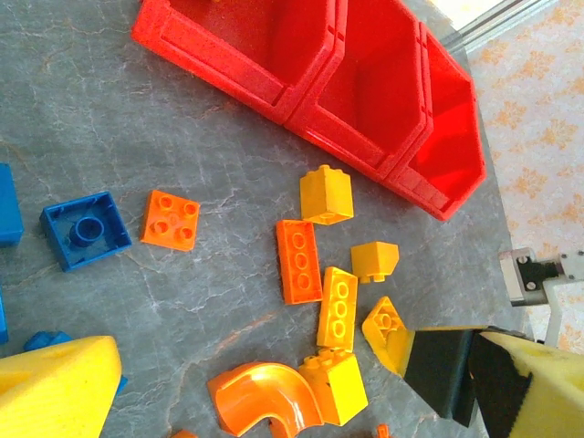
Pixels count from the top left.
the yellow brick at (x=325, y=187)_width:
4.4 centimeters
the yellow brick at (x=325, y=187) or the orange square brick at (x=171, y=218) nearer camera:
the orange square brick
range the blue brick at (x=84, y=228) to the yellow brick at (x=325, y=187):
17.5 centimeters
